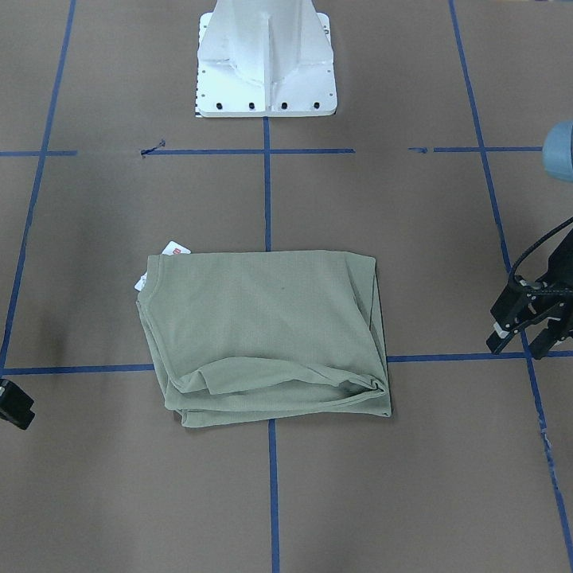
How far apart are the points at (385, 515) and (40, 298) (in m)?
0.609
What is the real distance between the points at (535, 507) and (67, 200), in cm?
87.0
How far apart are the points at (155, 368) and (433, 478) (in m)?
0.433
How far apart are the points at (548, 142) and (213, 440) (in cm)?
59.9
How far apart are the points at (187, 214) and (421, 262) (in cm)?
40.4
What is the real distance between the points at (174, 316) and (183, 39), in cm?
61.2
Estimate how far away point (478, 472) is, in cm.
77.9
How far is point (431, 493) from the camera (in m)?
0.765
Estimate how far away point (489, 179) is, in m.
0.997
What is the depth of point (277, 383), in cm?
78.6
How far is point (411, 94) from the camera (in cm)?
106.8
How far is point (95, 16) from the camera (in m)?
1.122
